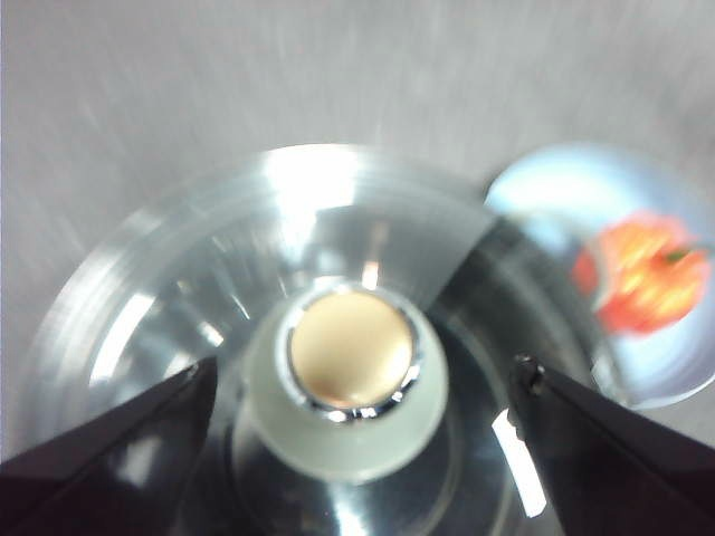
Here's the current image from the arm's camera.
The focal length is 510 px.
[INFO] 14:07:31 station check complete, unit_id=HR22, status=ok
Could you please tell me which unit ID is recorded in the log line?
The recorded unit ID is HR22.

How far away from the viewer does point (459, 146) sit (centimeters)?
approximately 44.7 centimetres

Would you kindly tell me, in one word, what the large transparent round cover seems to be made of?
Glass

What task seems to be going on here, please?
Grasping a lid by its knob

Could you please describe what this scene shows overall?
A shiny, round, lid-like object with a knob in its middle fills much of the view, resting over a grey surface. To the right is a pale blue dish holding a bright orange-red item with a bit of green. Two dark gripper fingers reach in from the lower corners.

